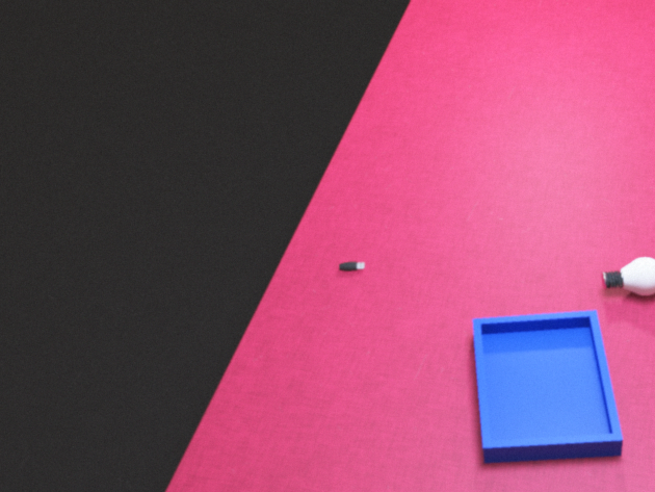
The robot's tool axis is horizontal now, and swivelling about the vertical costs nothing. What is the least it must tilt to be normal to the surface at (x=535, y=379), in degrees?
90°
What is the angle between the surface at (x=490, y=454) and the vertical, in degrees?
0°
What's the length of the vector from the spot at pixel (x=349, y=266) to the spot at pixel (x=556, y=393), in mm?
248 mm
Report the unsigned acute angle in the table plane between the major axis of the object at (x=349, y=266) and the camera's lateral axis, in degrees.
5°
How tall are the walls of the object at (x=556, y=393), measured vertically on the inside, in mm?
15 mm
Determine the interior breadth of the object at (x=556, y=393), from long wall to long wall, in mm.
95 mm
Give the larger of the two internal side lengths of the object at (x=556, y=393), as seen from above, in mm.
124 mm
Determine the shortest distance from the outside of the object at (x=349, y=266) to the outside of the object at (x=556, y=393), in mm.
137 mm
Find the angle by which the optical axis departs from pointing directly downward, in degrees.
47°
